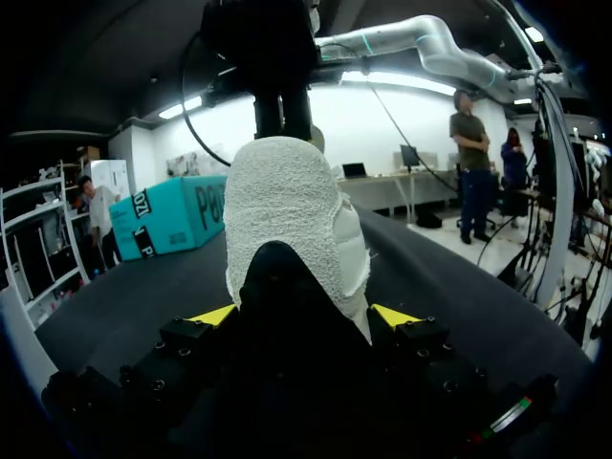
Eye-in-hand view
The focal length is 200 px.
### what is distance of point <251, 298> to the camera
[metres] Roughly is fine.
Close to 0.08 m.

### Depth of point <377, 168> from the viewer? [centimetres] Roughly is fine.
About 312 cm.

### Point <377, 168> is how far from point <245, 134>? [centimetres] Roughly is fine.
Roughly 225 cm in a straight line.

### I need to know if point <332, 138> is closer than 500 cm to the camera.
Yes.

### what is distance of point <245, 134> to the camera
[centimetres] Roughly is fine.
Roughly 286 cm.

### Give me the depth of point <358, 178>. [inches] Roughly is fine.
Somewhere near 104 in.

